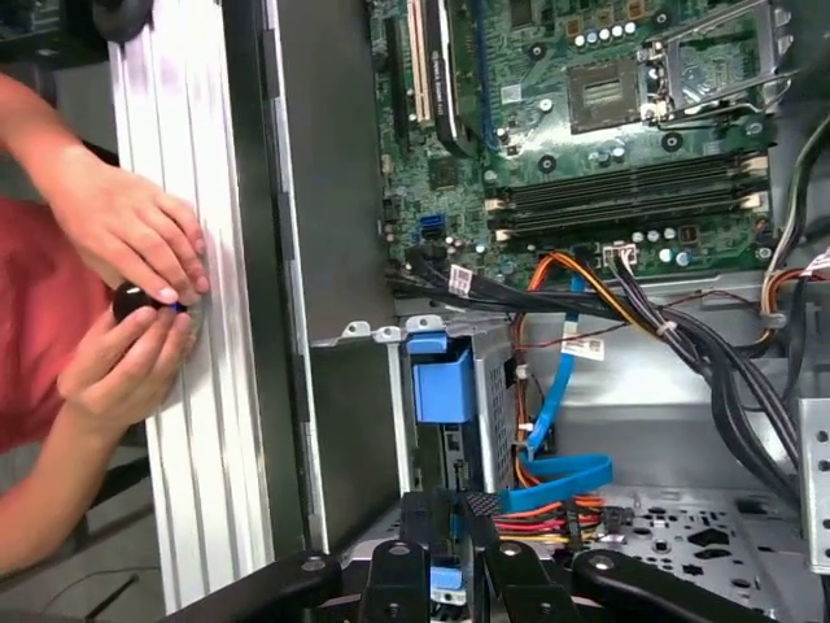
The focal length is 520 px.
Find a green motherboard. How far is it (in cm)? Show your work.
Position in the image: (523, 149)
Edge pixels: (380, 143), (772, 143)
Size in the image = 772 - 380 = 392 px
Real size ~ 25.2 cm
Depth = focal length * real size / size in the image = 520 * 25.2 / 392 = 33.4 cm
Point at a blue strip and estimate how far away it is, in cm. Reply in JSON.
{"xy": [549, 412], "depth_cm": 29.9}
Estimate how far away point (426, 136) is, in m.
0.37
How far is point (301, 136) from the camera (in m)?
0.26
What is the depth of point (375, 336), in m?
0.24
